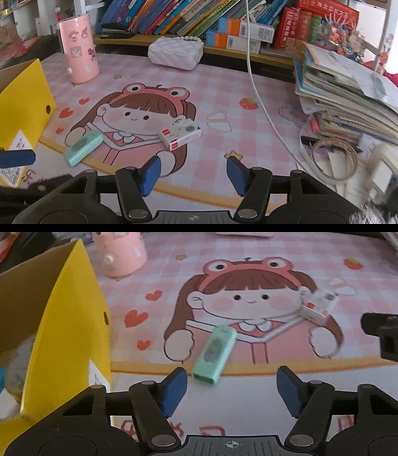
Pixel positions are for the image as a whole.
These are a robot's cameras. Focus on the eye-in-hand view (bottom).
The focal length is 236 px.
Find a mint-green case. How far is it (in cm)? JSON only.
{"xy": [214, 355], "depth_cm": 21.7}
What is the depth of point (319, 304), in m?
0.271
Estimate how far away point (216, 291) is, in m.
0.320
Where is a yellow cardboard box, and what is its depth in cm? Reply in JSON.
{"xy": [72, 337], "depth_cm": 15.2}
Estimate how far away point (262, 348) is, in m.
0.246
